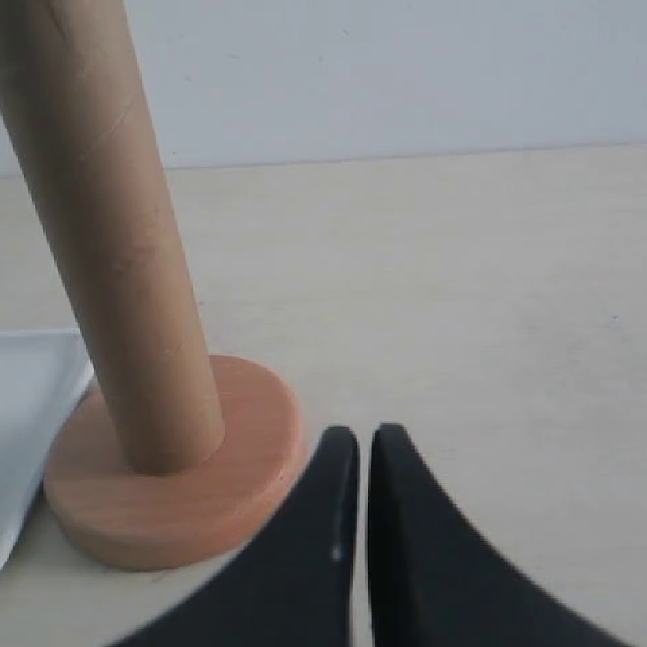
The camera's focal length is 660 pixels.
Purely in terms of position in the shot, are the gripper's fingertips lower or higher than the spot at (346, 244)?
Lower.
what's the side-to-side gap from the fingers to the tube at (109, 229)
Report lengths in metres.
Left by 0.092 m.
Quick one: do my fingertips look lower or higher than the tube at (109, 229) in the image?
Lower.
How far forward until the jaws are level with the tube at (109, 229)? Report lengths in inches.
5.3 in.
